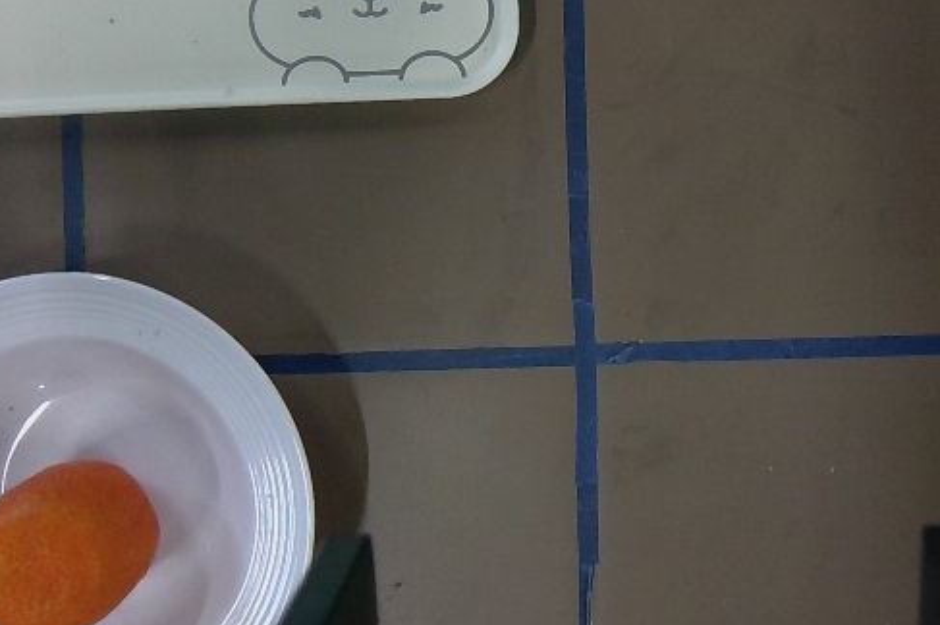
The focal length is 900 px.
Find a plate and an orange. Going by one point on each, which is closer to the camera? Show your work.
Plate: at (273, 440), depth ≈ 40.9 cm
Orange: at (60, 546), depth ≈ 37.0 cm
Compare the depths: 37.0 < 40.9
Closer to the camera: orange
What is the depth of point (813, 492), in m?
0.439
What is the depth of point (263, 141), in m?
0.434
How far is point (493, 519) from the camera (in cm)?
43.9
